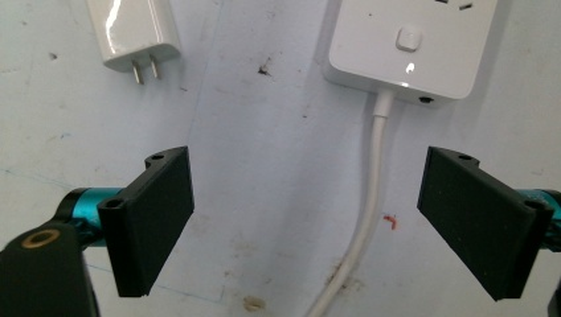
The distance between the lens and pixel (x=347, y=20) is 17 centimeters.
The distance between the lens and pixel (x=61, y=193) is 21 centimeters.
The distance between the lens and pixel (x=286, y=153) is 20 centimeters.
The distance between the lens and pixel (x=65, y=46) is 21 centimeters.
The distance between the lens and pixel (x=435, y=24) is 17 centimeters.
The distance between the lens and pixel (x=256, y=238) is 20 centimeters.
